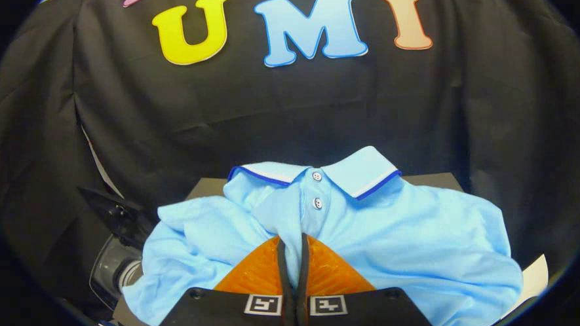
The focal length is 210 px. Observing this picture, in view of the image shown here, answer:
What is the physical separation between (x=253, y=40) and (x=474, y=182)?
1.00 metres

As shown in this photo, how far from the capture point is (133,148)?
0.75 metres

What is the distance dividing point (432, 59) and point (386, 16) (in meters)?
0.24

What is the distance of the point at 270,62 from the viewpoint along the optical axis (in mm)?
655

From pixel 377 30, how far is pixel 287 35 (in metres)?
0.30

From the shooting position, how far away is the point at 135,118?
701 millimetres

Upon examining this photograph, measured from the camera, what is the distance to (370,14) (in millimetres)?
510

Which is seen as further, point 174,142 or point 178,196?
point 178,196

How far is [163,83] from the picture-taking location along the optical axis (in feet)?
2.20

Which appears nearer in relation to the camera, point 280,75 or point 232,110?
point 280,75

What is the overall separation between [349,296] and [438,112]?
84.4cm

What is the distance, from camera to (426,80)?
60.2 cm

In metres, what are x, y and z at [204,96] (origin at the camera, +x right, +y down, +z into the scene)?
(-0.324, -0.281, 0.722)

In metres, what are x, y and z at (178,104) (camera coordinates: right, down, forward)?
(-0.434, -0.254, 0.722)

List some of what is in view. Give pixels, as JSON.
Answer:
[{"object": "light blue polo shirt", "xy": [398, 237]}]

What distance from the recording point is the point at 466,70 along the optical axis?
1.711 feet

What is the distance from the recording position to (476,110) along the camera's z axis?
1.750ft
